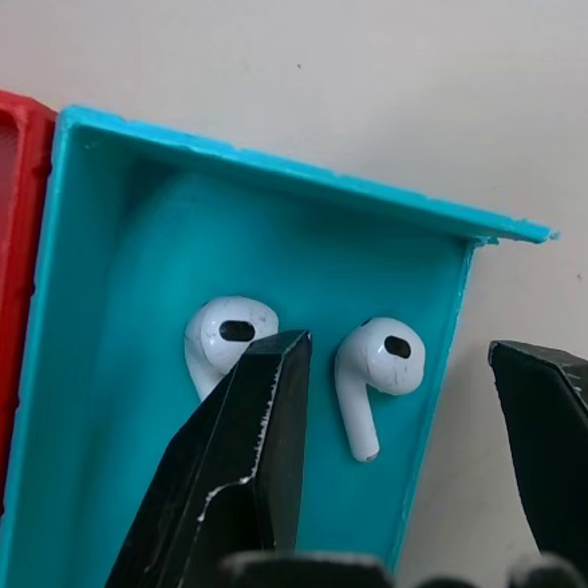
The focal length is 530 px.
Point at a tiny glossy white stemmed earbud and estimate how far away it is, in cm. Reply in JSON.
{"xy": [382, 355], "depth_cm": 10.3}
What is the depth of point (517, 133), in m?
0.113
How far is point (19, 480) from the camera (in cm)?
7.7
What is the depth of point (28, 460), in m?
0.079
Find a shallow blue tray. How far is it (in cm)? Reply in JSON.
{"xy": [165, 220], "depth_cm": 10.0}
